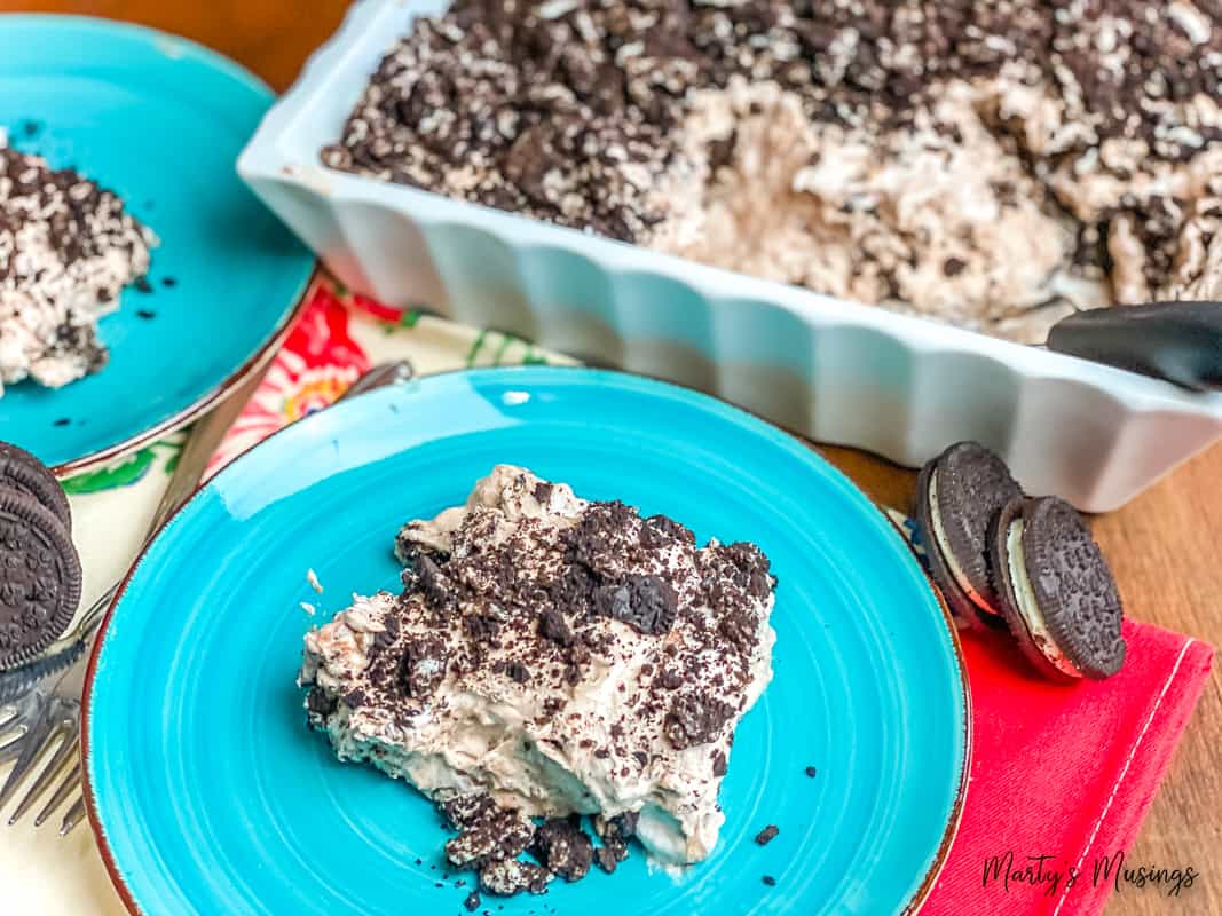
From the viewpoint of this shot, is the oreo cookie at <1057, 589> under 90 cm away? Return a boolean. true
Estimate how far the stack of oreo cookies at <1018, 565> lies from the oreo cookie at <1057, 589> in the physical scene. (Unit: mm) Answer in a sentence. The actual distance between the oreo cookie at <1057, 589> and the stack of oreo cookies at <1018, 565> is close to 10 mm.
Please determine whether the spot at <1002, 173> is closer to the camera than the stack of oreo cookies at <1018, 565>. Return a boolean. false
